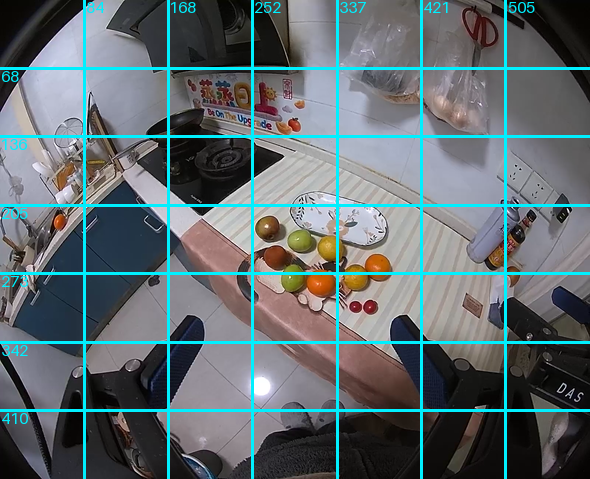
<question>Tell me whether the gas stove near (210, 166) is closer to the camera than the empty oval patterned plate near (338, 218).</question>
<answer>no</answer>
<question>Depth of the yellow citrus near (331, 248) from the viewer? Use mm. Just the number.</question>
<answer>536</answer>
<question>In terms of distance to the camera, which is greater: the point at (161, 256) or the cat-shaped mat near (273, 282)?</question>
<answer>point at (161, 256)</answer>
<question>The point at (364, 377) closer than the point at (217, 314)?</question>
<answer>yes</answer>
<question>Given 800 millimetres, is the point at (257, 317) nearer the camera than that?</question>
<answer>yes</answer>
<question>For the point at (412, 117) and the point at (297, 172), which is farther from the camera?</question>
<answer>point at (297, 172)</answer>
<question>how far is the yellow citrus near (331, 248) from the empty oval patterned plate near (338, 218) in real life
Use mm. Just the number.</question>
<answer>145</answer>
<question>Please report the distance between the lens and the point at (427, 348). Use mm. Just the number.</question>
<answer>81</answer>
